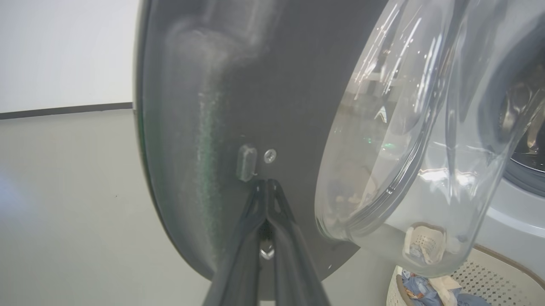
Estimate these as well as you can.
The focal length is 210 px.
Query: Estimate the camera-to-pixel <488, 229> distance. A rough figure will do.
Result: ~0.42 m
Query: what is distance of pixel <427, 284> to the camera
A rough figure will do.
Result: ~0.43 m
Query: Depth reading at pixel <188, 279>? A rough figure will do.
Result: ~0.49 m
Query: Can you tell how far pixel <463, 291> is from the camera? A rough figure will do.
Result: ~0.46 m
